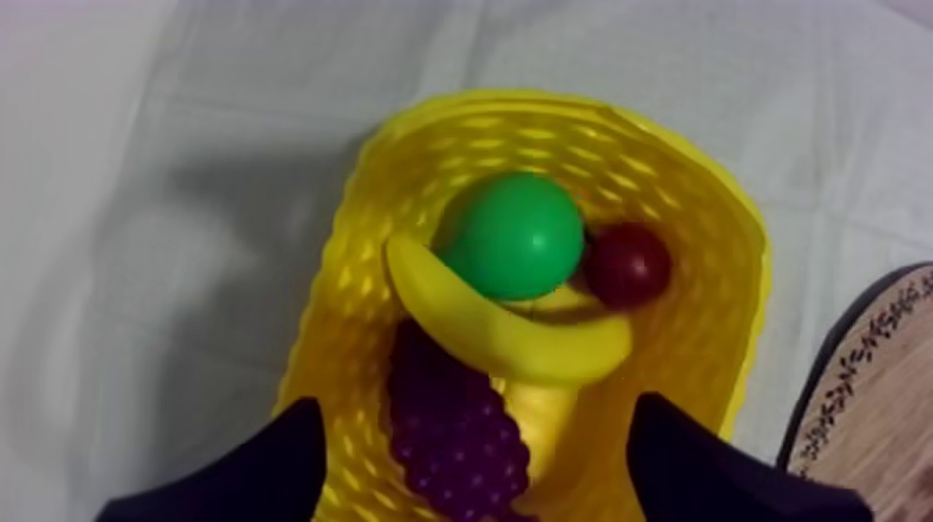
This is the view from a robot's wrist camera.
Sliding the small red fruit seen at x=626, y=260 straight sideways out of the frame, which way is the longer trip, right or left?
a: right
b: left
b
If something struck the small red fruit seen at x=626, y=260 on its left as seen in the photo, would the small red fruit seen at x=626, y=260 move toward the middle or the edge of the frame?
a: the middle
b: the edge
b
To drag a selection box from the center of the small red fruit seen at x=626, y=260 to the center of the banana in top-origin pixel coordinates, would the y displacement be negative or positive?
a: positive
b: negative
a
